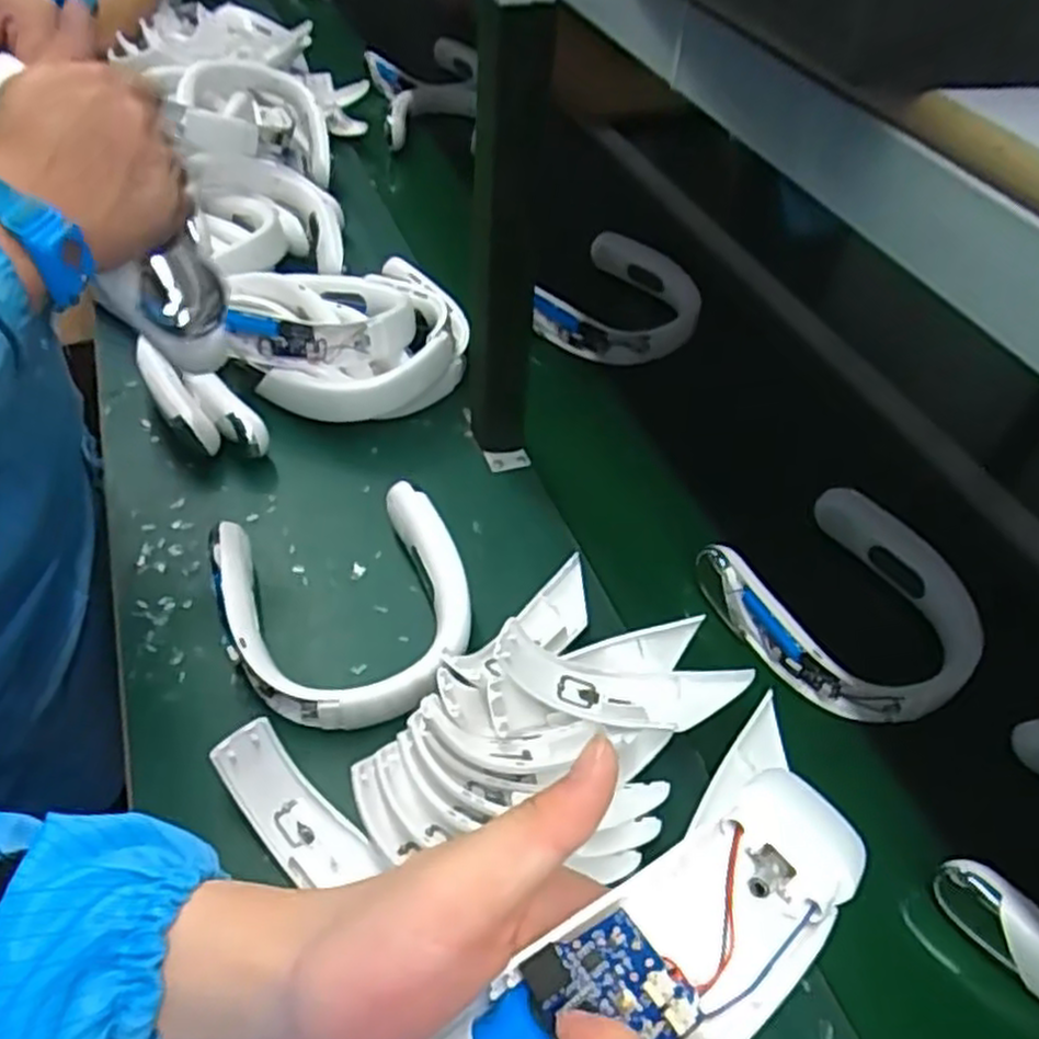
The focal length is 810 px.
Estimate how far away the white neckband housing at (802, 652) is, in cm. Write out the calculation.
Edges: (719, 545), (899, 723)
True span ≈ 21.4 cm
Span in pixels = √((899 - 719)² + (723 - 545)²) = 253 px
Depth = focal length · true span / span in pixels = 810 · 21.4 / 253 = 68.5 cm
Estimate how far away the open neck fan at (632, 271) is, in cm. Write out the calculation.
Edges: (533, 300), (702, 301)
True span ≈ 20.3 cm
Span in pixels = √((702 - 533)² + (301 - 300)²) = 169 px
Depth = focal length · true span / span in pixels = 810 · 20.3 / 169 = 97.3 cm
